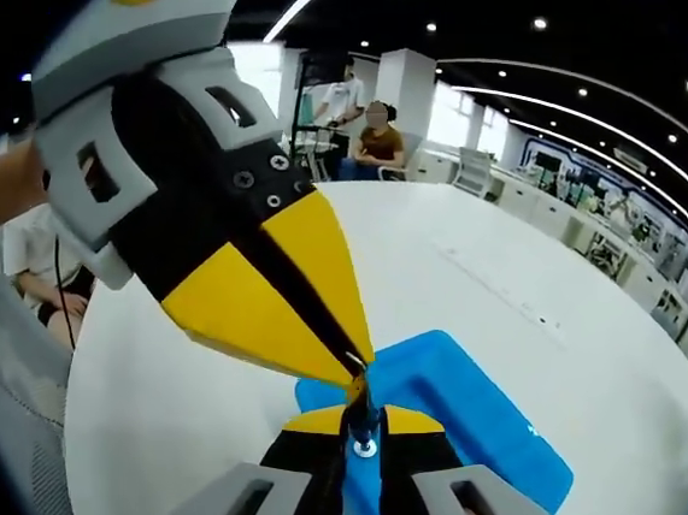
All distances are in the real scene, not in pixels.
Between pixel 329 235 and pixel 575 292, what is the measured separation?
56.2 centimetres

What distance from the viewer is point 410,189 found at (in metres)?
0.812

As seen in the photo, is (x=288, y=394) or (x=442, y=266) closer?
(x=288, y=394)

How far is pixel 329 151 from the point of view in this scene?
2144 millimetres

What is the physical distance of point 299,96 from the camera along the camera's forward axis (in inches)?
64.02

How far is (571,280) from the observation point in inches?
15.77

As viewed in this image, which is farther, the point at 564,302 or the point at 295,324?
the point at 564,302

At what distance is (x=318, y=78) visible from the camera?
5.219 feet

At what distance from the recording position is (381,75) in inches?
133.86

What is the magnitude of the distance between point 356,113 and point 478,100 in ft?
11.859

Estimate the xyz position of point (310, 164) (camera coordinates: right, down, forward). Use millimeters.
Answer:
(-295, -803, 2074)

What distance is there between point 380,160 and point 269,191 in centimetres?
207.7

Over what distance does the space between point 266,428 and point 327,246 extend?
16.5 centimetres

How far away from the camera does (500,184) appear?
207.7 centimetres

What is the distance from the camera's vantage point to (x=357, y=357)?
0.068 meters

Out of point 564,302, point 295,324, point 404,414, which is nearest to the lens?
point 295,324

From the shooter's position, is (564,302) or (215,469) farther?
(564,302)

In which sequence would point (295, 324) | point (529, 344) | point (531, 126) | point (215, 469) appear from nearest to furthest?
point (295, 324), point (215, 469), point (529, 344), point (531, 126)

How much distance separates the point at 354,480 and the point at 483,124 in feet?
19.338

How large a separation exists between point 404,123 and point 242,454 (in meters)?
4.243

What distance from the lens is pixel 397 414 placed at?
84 millimetres

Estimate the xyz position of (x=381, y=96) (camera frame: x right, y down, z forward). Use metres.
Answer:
(0.550, -2.644, 3.528)

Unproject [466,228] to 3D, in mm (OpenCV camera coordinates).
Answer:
(292, -76, 559)
